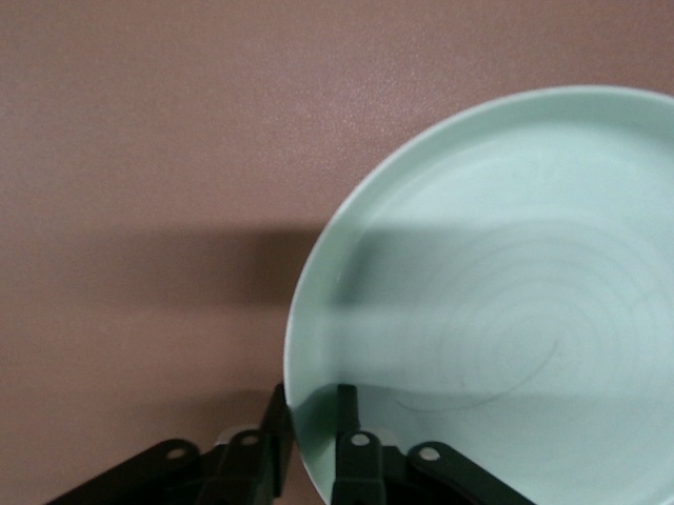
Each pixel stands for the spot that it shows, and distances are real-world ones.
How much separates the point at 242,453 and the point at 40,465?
115 millimetres

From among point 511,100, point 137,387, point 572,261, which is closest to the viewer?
point 511,100

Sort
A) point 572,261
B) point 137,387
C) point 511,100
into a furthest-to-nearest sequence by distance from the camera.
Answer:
point 137,387 > point 572,261 > point 511,100

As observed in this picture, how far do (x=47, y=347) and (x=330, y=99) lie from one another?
14.3cm

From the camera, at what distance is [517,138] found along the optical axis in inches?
5.00

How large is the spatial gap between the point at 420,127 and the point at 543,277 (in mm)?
67

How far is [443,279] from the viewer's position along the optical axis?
0.141 meters

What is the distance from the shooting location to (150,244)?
0.488ft

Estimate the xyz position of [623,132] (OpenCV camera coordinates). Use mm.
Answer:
(87, -39, 124)

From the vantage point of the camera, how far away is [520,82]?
0.136 m

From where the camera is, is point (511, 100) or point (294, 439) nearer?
point (511, 100)

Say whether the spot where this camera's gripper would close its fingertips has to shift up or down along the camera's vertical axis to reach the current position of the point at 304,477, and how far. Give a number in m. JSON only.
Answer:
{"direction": "down", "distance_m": 0.026}

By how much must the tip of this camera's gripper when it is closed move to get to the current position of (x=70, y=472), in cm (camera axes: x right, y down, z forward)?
(-10.1, 2.7, 0.2)

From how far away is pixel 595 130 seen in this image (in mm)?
125

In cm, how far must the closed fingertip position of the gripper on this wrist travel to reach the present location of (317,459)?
2.4

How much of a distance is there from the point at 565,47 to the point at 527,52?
12 mm

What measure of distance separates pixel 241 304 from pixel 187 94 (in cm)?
7.6

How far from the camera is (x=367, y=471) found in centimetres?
10.0

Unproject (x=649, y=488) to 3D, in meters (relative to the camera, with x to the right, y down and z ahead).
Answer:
(0.114, 0.086, 0.150)

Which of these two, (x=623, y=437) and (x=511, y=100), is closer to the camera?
(x=511, y=100)

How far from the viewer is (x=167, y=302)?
152mm

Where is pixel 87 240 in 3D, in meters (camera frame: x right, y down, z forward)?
(-0.093, -0.006, 0.149)

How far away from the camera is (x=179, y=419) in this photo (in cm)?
16.1

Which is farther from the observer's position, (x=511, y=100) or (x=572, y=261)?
(x=572, y=261)

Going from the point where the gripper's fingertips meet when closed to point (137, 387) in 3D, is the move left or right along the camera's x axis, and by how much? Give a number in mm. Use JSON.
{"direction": "left", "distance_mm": 69}

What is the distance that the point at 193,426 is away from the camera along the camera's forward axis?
0.161 m

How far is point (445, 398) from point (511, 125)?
95 mm
